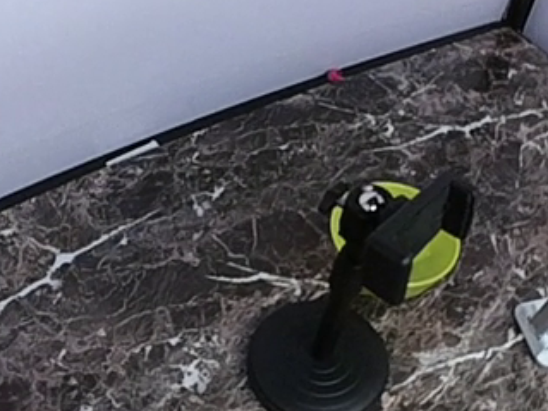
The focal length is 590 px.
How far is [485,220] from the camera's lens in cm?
58.0

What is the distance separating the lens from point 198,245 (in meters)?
0.53

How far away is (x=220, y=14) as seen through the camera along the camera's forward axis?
587mm

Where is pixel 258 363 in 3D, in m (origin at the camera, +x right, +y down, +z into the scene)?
(-0.013, 0.121, 0.442)

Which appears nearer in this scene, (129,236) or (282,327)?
(282,327)

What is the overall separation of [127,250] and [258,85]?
275mm

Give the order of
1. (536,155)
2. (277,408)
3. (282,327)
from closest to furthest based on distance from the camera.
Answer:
(277,408)
(282,327)
(536,155)

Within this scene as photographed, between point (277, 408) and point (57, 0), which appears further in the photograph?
point (57, 0)

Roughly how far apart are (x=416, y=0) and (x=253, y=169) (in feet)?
1.19

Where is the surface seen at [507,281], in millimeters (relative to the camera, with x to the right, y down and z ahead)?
(222, 72, 530)

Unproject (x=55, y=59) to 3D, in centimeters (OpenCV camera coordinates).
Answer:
(-20.1, -13.3, 50.6)

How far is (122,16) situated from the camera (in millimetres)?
521

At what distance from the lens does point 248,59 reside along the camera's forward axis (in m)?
0.65

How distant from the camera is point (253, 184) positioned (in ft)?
1.92

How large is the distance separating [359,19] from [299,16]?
0.335 feet

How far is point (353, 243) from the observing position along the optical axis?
0.31m

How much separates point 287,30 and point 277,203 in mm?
218

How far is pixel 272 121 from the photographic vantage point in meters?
0.65

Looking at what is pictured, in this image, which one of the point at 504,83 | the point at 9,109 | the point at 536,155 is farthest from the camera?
the point at 504,83

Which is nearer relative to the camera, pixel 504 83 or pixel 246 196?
pixel 246 196

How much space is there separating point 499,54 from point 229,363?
24.25 inches

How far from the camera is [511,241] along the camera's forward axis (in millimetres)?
563

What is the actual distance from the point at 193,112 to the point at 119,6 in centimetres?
17.4
